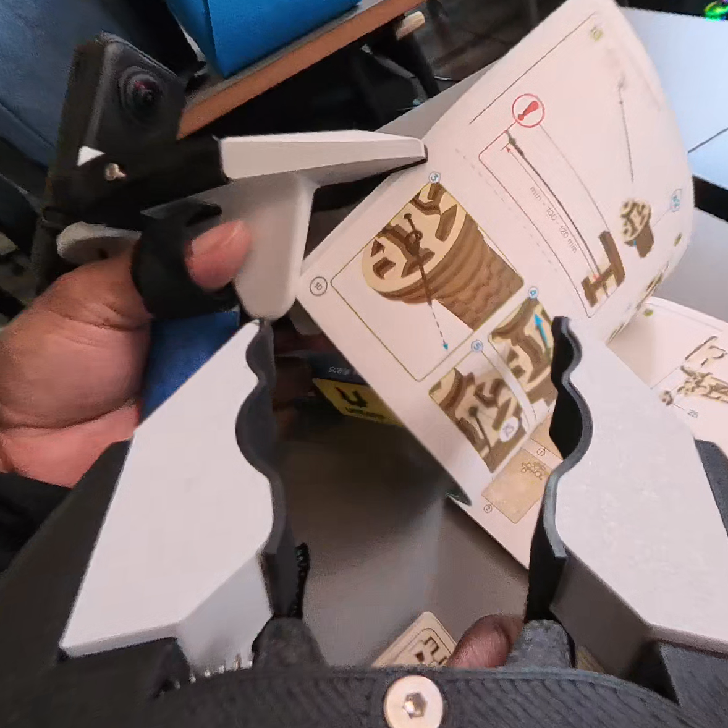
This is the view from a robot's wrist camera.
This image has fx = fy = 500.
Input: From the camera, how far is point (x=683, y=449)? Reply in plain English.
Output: 8.3 centimeters.
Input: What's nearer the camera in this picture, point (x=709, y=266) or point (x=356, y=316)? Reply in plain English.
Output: Point (x=356, y=316), it seems.
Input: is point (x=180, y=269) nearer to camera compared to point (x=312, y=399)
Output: yes
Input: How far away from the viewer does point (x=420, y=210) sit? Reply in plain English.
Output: It's roughly 16.0 centimeters from the lens.
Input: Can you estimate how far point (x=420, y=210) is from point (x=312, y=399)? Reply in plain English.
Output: ~15.0 centimeters
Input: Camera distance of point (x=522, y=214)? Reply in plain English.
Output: 16.2 centimeters or so.
